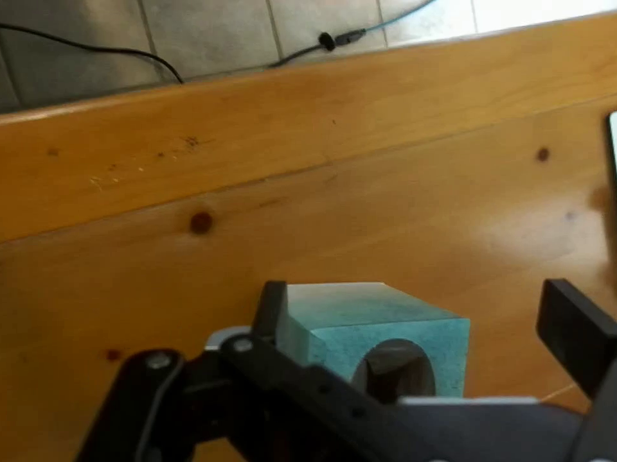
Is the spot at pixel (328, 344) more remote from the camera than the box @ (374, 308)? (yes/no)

no

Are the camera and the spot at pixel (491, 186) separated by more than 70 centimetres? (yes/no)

no

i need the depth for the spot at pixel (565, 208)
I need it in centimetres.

50.9

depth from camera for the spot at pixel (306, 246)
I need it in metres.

0.417

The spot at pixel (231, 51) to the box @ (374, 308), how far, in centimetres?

109.7

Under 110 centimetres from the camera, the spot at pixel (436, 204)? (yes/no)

yes

